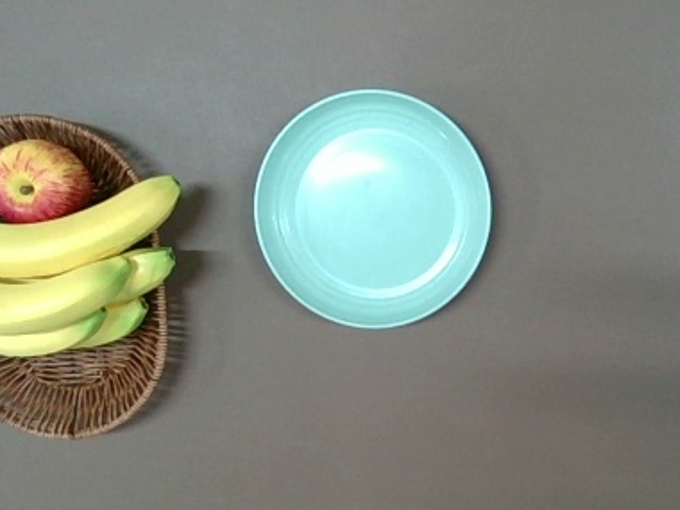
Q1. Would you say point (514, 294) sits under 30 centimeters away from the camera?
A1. no

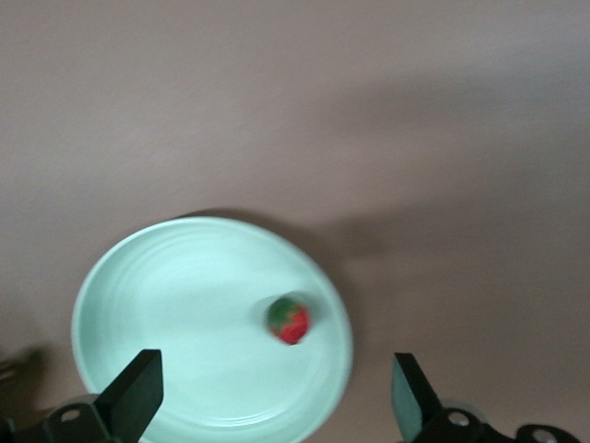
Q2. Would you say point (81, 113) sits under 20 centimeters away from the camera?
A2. no

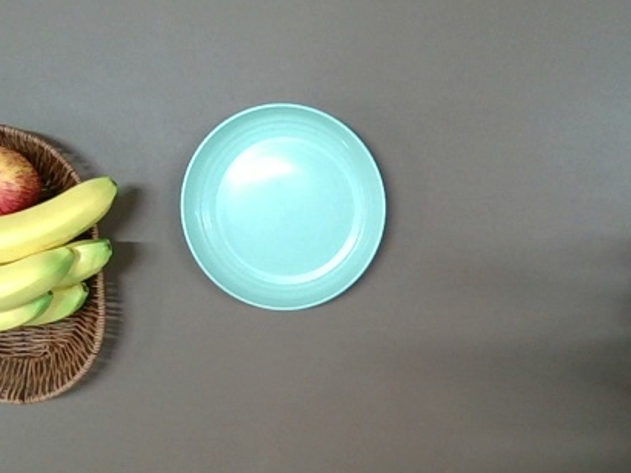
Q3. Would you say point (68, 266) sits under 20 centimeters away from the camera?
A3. no

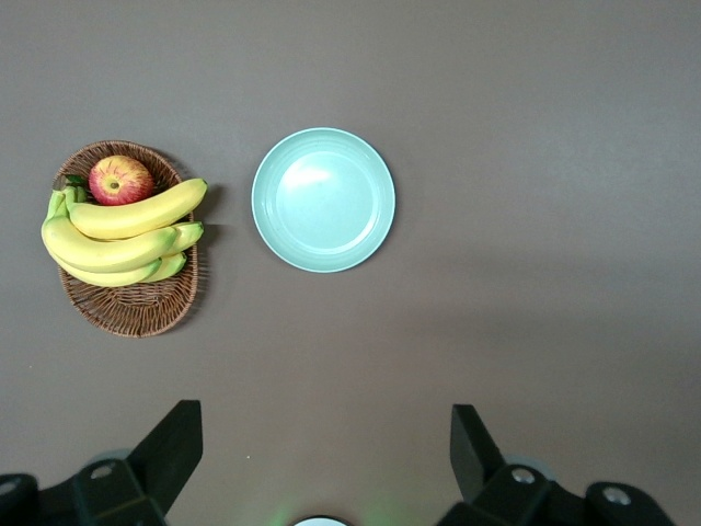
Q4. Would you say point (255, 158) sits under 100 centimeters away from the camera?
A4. yes

